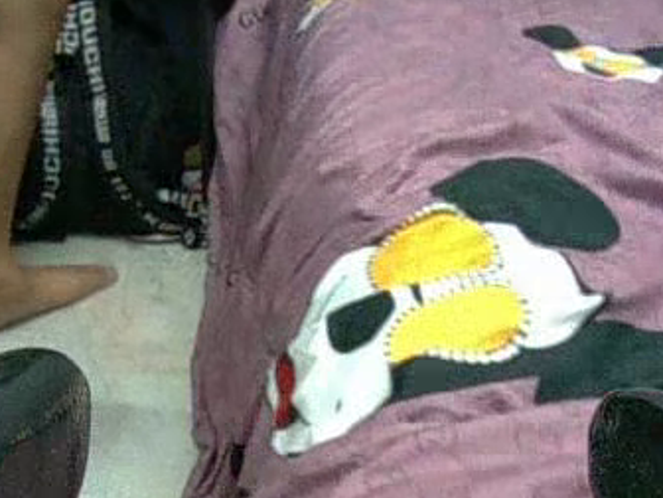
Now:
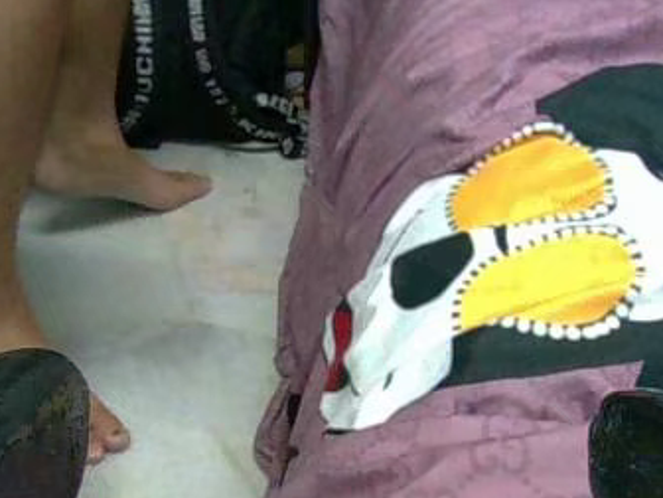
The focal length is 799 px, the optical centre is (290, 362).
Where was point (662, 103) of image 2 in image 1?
[529, 188]
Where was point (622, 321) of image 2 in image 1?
[519, 348]
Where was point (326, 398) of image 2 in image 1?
[277, 434]
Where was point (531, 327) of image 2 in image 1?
[451, 355]
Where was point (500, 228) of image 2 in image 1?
[414, 285]
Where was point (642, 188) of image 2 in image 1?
[522, 251]
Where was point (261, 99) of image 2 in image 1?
[163, 195]
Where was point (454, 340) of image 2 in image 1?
[391, 371]
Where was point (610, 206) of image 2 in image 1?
[499, 265]
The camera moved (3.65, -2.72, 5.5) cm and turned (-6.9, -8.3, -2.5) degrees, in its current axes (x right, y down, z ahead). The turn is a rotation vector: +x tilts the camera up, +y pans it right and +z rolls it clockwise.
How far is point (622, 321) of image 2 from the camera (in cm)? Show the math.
Match in image 1: (519, 348)
Lens distortion: small
Corrected for the turn = (519, 348) rotated by (6.9, 8.3, 2.5) degrees = (656, 261)
Parallax in y = 261 - 321 = -60 px
Pixels from centre = 261 - 362 = -101 px
Depth = (focal length * move down - pixels from centre * move ahead) / parallax = (799 * (-2.72) - (-101) * 5.5) / (-60) = (-2173.28 - (-555.5)) / (-60) = -1617.78 / (-60) = 27.0 cm
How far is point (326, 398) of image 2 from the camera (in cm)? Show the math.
Match in image 1: (277, 434)
Lens distortion: small
Corrected for the turn = (277, 434) rotated by (6.9, 8.3, 2.5) degrees = (392, 340)
Parallax in x = 392 - 326 = 66 px
Pixels from centre = 392 - 290 = 102 px
Depth = (focal length * move right - pixels from centre * move ahead) / parallax = (799 * 3.65 - 102 * 5.5) / 66 = (2916.35 - 561) / 66 = 2355.35 / 66 = 35.7 cm
